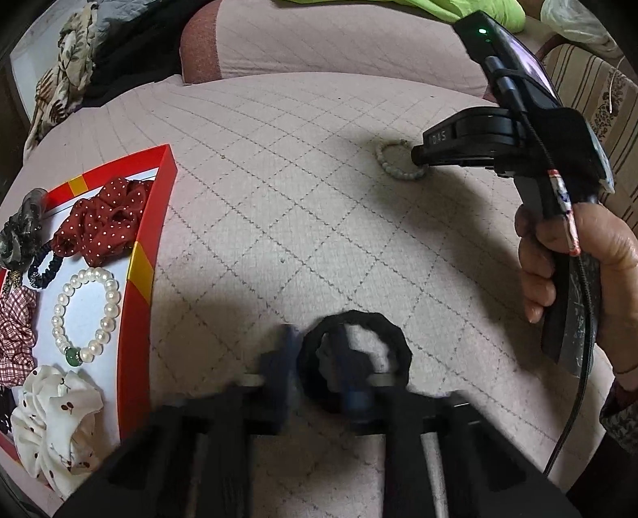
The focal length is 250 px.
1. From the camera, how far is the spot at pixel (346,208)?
178 millimeters or so.
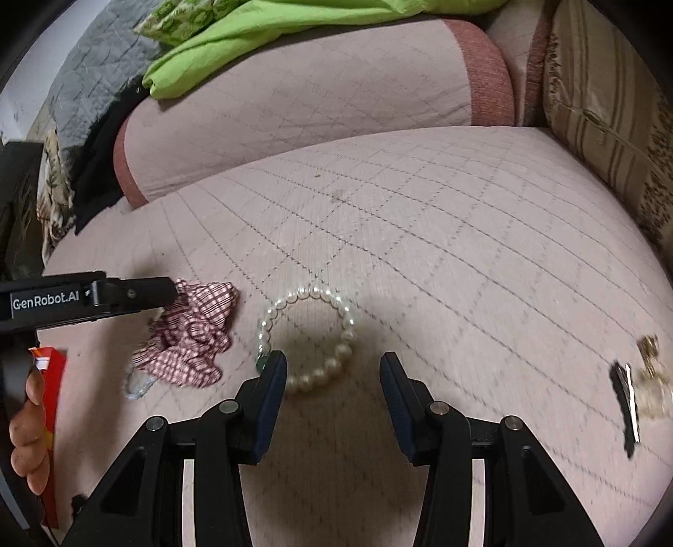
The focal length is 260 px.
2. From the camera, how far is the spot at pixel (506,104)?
264 millimeters or so.
